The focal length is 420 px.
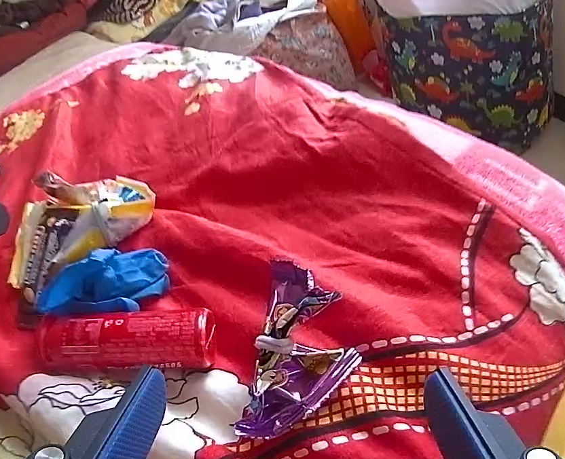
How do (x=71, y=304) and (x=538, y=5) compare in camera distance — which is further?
(x=538, y=5)

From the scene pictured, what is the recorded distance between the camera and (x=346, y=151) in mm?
279

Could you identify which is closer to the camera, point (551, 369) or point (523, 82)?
point (551, 369)

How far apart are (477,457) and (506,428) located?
1.3 cm

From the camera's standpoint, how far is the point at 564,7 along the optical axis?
3.061 feet

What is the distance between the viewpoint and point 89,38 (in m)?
1.134

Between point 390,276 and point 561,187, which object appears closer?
point 390,276

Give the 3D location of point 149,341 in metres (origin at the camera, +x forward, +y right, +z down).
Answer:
(0.179, -0.061, 0.050)

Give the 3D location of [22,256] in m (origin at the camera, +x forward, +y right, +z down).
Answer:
(0.238, -0.173, 0.014)

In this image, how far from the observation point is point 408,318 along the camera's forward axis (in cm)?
19.7

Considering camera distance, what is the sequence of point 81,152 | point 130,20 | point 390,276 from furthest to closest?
1. point 130,20
2. point 81,152
3. point 390,276

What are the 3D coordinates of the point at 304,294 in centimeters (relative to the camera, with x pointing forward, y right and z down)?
(18.0, 1.0, 2.8)

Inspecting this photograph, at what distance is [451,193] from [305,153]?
0.339 ft

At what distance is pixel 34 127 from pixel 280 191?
15.42 inches

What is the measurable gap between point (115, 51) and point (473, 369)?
0.829 m

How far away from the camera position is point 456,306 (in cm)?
19.9

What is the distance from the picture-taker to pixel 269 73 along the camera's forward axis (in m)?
0.400

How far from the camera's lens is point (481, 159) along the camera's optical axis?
290 mm

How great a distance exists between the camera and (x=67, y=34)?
1.299m

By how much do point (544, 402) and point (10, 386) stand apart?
0.885 ft

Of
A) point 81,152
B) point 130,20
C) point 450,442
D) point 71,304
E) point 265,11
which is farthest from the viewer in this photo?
point 130,20

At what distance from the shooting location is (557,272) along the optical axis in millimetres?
204
